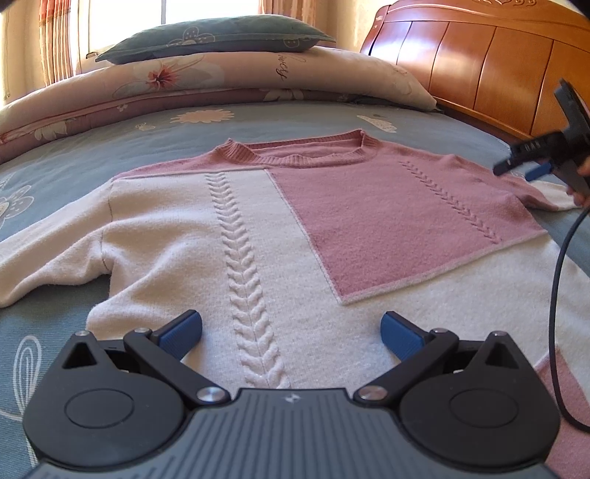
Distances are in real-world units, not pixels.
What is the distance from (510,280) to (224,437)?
0.227 meters

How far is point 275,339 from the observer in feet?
0.447

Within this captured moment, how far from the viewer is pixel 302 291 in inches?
6.43

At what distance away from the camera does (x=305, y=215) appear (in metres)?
0.230

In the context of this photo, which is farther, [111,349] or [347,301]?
[347,301]

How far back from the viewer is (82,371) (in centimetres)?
5.6

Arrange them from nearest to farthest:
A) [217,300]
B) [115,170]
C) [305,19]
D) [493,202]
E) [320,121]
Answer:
[217,300] → [493,202] → [115,170] → [320,121] → [305,19]

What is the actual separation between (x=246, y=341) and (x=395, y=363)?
0.078m

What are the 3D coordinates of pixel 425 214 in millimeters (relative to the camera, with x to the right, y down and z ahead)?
(127, -33, 238)

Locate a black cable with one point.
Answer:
(554,294)

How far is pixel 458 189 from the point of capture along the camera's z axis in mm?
288

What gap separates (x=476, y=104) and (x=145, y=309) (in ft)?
3.621

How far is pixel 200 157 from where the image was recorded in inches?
12.37

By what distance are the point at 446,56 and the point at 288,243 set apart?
1.169 meters

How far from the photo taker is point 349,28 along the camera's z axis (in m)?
1.556

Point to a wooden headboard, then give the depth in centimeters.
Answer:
[479,63], 64.9 centimeters

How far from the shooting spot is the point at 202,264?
0.176 meters

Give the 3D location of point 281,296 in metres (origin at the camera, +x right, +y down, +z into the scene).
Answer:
(-0.006, 0.028, 0.161)

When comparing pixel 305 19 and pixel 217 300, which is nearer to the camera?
pixel 217 300
